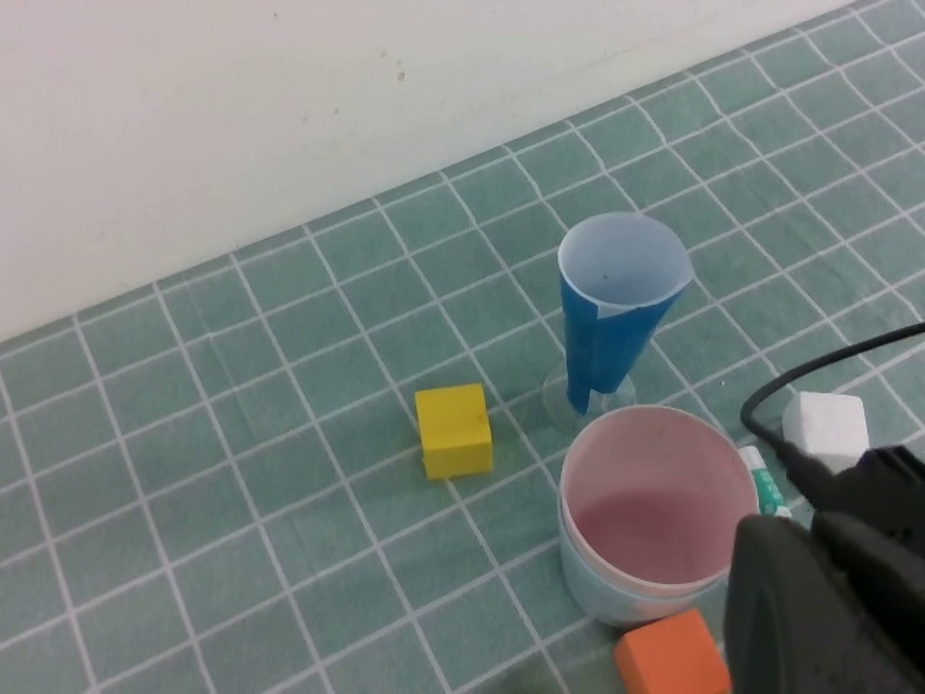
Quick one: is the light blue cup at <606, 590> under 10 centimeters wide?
yes
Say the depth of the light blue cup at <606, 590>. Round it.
36 centimeters or so.
